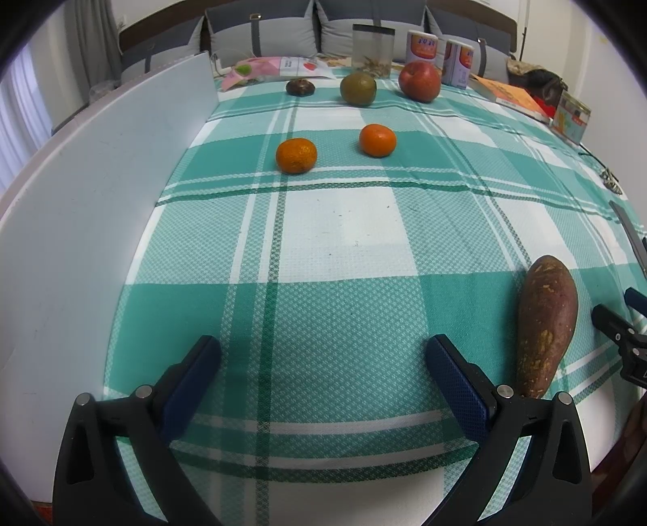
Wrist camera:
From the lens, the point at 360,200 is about 6 inches away.
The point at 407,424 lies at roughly 3 inches from the camera.
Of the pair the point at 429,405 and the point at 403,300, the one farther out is the point at 403,300.
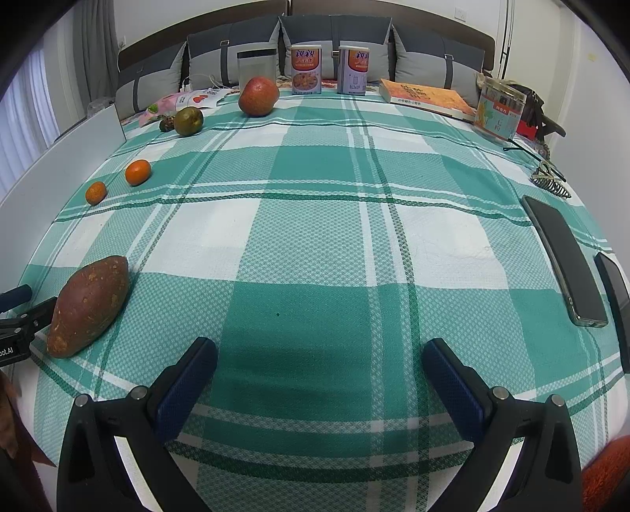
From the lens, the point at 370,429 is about 3 inches away.
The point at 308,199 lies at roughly 7 inches from the camera.
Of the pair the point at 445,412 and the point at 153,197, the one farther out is the point at 153,197.
